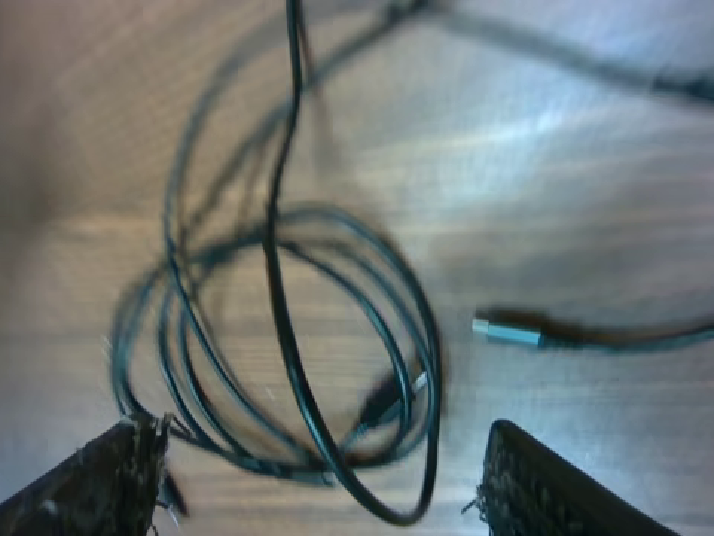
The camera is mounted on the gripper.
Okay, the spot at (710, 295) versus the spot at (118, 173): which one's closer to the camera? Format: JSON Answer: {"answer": "spot at (710, 295)"}
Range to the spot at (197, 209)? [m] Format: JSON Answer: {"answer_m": 0.267}
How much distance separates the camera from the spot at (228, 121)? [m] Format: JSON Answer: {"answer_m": 0.247}
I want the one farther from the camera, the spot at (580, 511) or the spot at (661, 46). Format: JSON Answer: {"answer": "spot at (661, 46)"}
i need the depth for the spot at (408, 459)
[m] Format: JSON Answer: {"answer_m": 0.244}
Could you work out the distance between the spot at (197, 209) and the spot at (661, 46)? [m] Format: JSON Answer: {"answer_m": 0.222}
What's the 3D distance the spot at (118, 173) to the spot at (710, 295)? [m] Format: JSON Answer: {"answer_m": 0.301}
